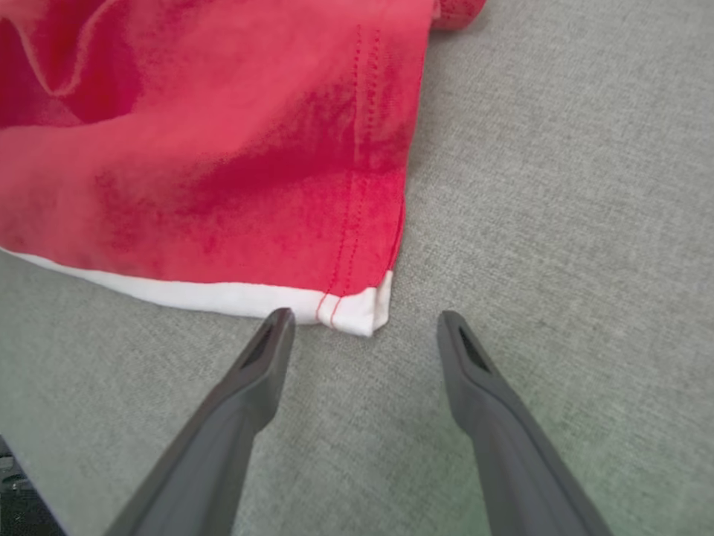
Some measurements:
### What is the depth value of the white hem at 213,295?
119mm

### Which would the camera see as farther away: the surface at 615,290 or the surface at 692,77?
the surface at 692,77

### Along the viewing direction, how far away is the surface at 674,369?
87mm

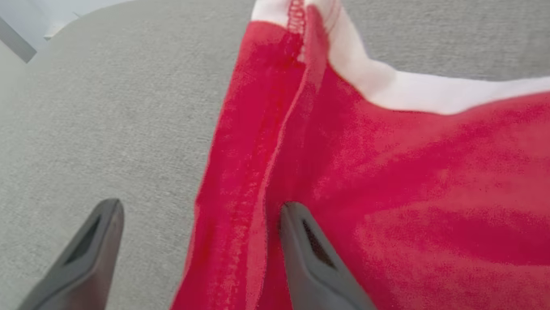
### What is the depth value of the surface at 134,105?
286mm

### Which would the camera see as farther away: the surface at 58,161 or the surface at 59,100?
the surface at 59,100

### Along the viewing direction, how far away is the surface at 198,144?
236mm

